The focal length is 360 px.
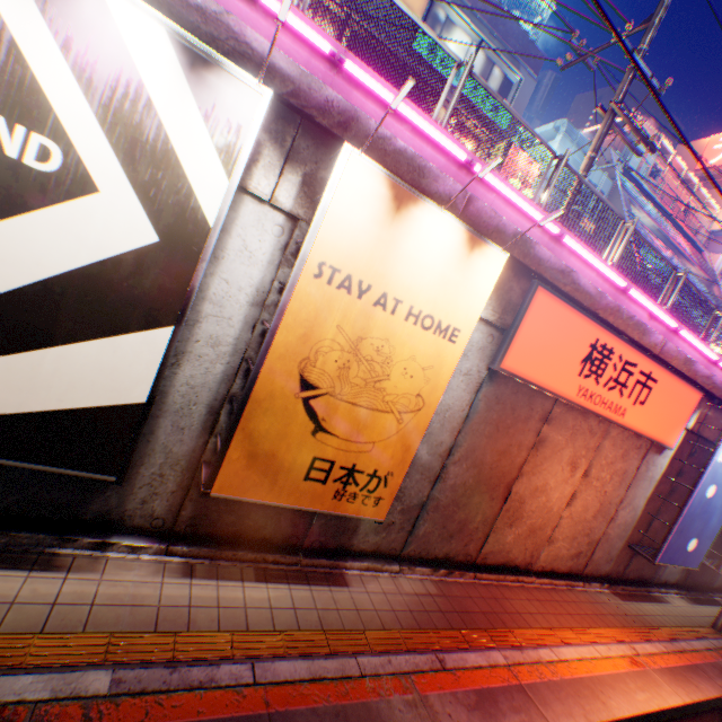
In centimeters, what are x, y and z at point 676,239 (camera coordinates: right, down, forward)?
(2556, -983, 2927)

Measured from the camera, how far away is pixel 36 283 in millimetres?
3262

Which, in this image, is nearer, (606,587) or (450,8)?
(606,587)

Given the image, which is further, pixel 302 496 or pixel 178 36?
pixel 302 496

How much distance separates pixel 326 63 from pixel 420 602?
8.19 meters

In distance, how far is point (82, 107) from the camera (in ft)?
10.1

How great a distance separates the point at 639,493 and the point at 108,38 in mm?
13033

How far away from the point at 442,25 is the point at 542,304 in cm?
1639

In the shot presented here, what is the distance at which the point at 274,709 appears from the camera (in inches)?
147

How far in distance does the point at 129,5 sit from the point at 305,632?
6822 mm

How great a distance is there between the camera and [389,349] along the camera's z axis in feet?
15.8

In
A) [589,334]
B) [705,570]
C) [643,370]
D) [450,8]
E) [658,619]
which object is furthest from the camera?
[450,8]

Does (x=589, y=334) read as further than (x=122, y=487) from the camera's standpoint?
Yes

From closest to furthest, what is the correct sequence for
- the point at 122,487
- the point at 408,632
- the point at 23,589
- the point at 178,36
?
1. the point at 178,36
2. the point at 23,589
3. the point at 122,487
4. the point at 408,632

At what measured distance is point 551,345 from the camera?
6656mm

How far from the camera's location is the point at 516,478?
24.7 feet

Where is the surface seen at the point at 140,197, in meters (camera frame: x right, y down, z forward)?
(-2.07, -1.53, 3.38)

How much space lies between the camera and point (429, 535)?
22.8 ft

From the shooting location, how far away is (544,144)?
21.7 feet

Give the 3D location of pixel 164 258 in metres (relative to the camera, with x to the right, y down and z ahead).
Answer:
(-1.95, -1.01, 3.58)

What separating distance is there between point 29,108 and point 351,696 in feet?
21.7

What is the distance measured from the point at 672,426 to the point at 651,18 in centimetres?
907

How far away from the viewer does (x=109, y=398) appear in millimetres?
3723
